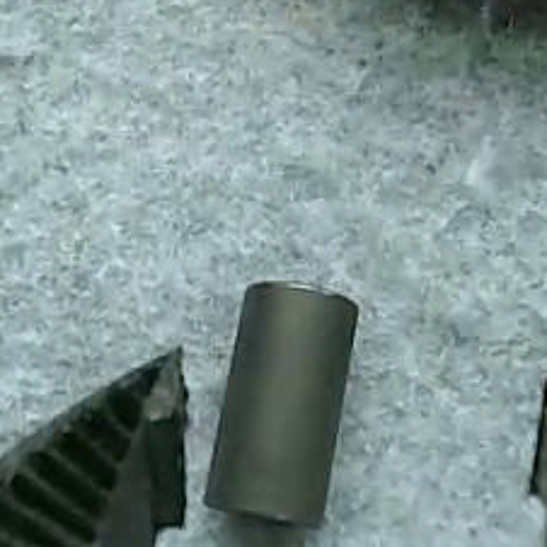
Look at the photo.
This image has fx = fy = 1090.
[request] how long the loose black sleeve seen at (x=277, y=402) in real life
[reply] 3.4 centimetres
[request] check: width of the loose black sleeve seen at (x=277, y=402) < 4.1 centimetres?
[reply] yes
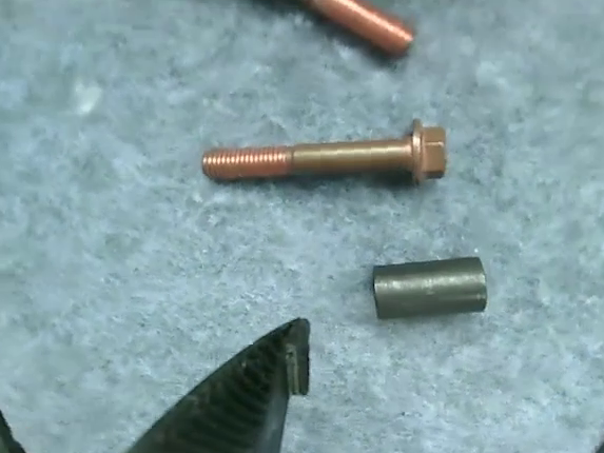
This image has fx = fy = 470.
[request] how long the dark sleeve seen at (x=431, y=287) in real life
[reply] 3.4 centimetres
